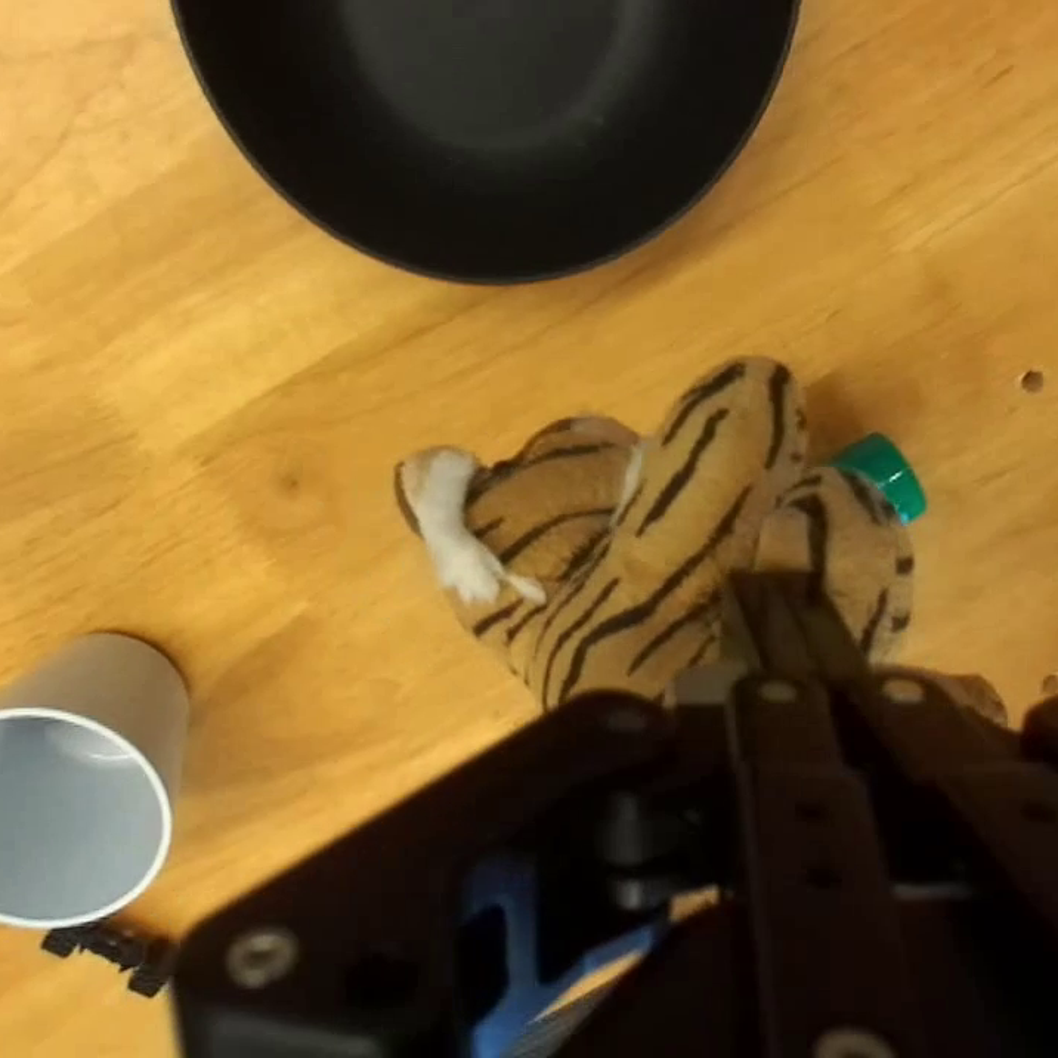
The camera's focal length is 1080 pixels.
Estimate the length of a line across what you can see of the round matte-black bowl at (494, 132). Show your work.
True span ≈ 14.4 cm
Edge pixels: (235, 138), (745, 138)
Span in pixels = 745 - 235 = 510 px
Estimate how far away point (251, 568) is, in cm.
40.3
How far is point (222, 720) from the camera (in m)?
0.42
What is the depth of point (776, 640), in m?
0.14
